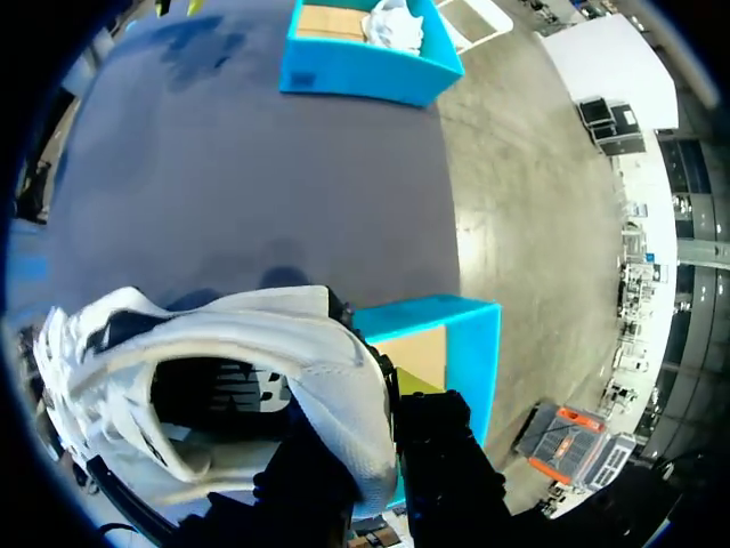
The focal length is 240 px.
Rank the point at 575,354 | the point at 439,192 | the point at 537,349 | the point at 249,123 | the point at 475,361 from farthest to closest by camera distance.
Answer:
the point at 575,354 → the point at 537,349 → the point at 439,192 → the point at 475,361 → the point at 249,123

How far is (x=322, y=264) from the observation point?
0.367m

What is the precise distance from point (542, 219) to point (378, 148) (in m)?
2.186

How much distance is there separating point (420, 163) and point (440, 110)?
4.562 ft

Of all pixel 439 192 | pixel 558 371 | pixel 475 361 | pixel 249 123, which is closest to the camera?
pixel 249 123

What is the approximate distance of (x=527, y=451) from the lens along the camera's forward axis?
1980 millimetres

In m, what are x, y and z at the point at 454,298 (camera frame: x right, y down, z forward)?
(0.130, 0.031, 0.412)

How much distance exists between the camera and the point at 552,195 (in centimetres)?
196.7

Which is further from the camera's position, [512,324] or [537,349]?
[537,349]

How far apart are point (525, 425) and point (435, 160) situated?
10.792 feet

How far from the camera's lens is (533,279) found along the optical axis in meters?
1.870

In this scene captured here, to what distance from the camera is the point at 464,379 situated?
1.396ft

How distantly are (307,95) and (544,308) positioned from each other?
254.9 cm

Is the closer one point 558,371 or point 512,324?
point 512,324

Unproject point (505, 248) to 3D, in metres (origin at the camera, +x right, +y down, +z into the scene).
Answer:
(0.963, -0.251, 1.667)

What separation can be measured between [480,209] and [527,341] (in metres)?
1.354

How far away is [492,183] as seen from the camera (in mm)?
1564

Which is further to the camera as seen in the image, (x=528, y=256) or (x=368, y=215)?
(x=528, y=256)

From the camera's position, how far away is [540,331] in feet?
6.671

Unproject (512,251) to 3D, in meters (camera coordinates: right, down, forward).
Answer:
(1.051, -0.232, 1.707)

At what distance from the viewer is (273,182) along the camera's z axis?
32.3cm

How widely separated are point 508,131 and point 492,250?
1.171 m

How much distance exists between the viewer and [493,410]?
6.111 ft
